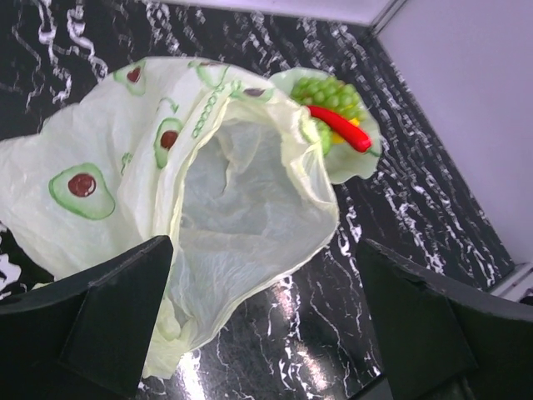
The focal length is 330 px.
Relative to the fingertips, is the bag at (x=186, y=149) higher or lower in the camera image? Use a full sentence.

In the camera image, the bag at (x=186, y=149) appears higher than the fingertips.

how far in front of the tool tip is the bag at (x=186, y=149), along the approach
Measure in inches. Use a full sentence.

Projected onto the approach axis, the distance from the fingertips to the bag at (x=186, y=149) comes to 5.4 inches.

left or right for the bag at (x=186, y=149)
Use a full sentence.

Compared with the jaws, the bag at (x=186, y=149) is off to the left.

